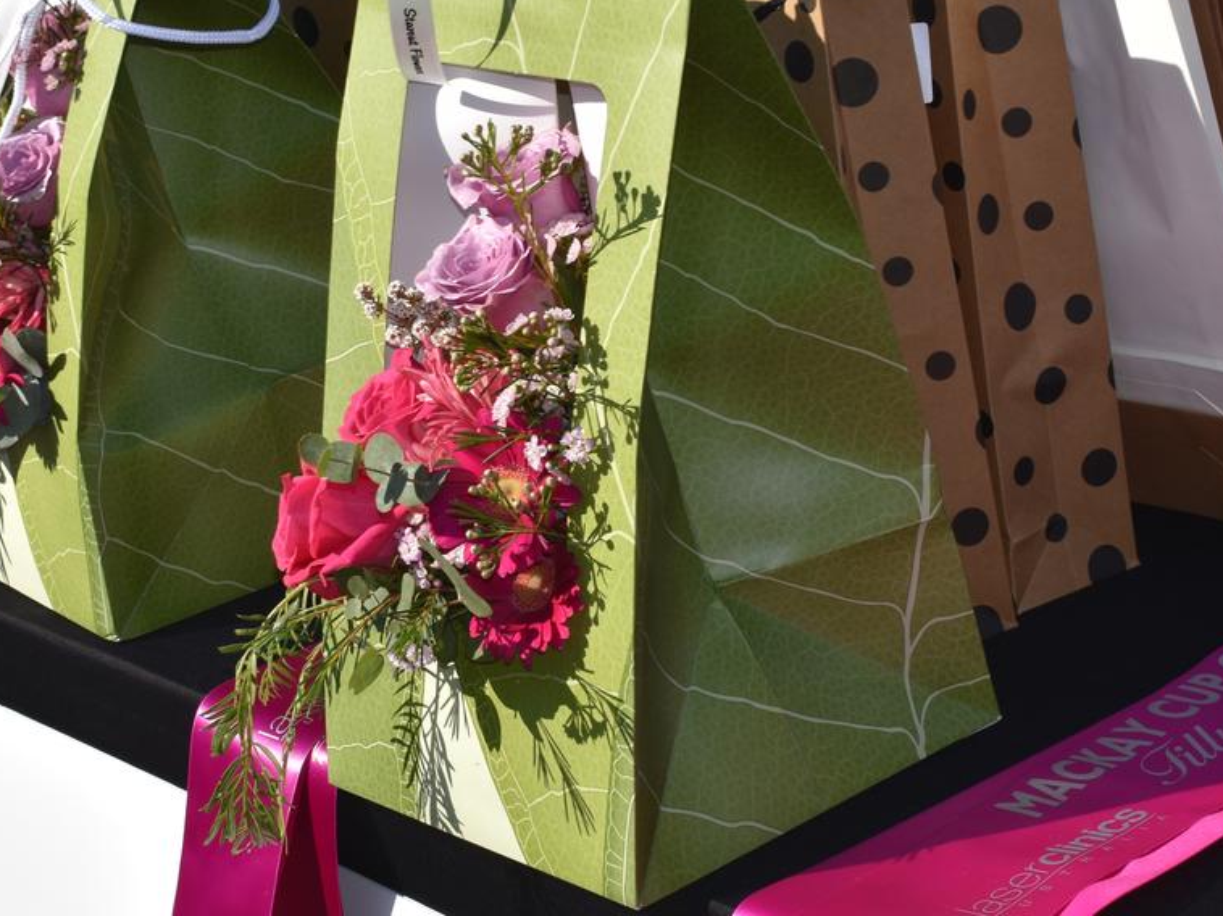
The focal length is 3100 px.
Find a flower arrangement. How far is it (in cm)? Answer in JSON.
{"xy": [441, 473], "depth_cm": 108.9}
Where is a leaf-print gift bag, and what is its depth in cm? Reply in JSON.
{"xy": [699, 381], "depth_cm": 107.9}
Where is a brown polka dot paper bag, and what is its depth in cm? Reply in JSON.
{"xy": [1015, 216], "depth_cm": 121.1}
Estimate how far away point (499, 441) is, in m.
1.099
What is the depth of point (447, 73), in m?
1.155
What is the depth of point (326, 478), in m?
1.105
